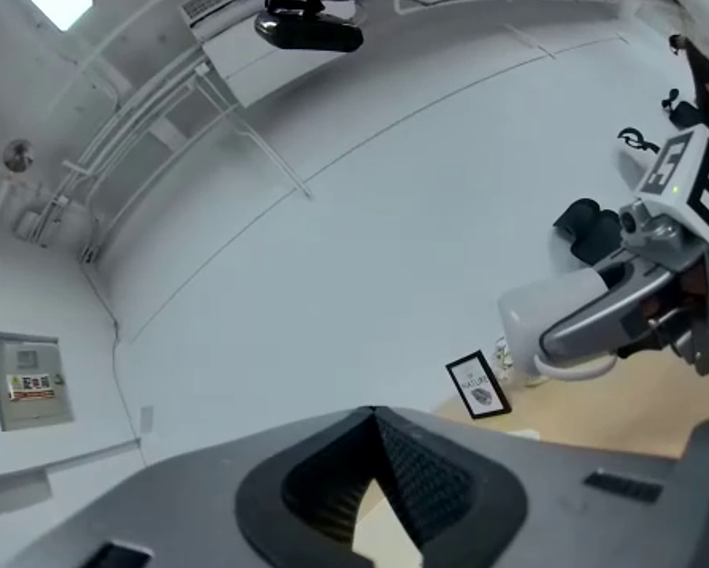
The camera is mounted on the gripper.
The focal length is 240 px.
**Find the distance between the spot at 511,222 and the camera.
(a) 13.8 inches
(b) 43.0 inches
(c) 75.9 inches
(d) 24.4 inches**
b

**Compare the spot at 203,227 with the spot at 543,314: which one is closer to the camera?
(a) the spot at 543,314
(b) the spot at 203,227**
a

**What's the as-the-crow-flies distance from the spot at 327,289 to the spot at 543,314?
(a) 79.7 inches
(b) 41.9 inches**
b

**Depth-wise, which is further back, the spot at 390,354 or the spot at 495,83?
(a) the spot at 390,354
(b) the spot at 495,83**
b

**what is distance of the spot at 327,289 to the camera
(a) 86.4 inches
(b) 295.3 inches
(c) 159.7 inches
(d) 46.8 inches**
d

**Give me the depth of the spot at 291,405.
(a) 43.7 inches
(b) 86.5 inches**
a

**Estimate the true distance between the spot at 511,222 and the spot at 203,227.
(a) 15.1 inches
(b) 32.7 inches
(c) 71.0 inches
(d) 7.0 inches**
c

